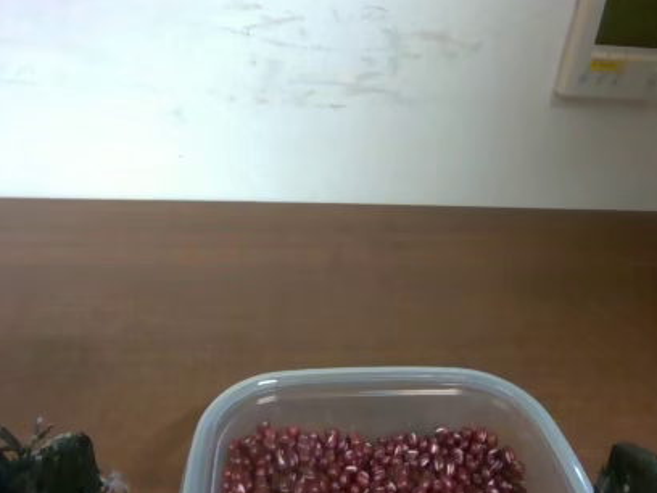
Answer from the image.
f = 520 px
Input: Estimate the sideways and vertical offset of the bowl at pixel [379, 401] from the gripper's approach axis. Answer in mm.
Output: right: 11mm and down: 95mm
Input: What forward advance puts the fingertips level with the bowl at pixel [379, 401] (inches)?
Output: 5.5in
